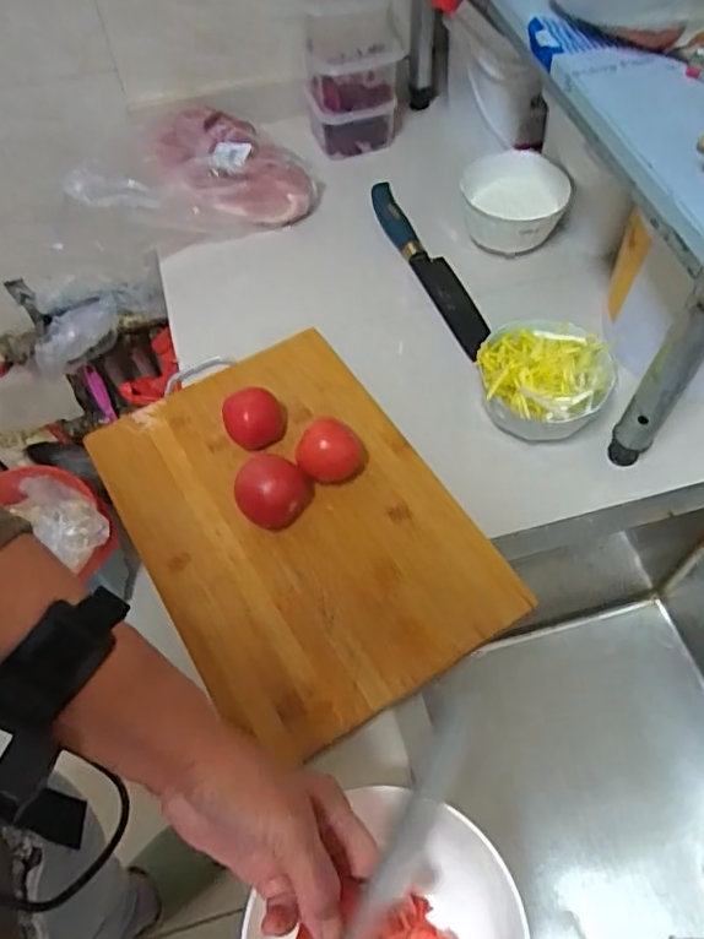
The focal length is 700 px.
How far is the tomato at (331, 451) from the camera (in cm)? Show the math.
Edge pixels: (295, 454), (367, 454)
Physical size: about 5.8 cm
Apparent size = 367 - 295 = 72 px
Depth = focal length * physical size / apparent size = 700 * 5.8 / 72 = 56.4 cm
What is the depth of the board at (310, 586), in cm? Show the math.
Edge pixels: (203, 379), (404, 698)
Physical size: about 30.8 cm
Apparent size = sqrt((404 - 203)^2 + (698 - 379)^2) = 377 px
Depth = focal length * physical size / apparent size = 700 * 30.8 / 377 = 57.2 cm
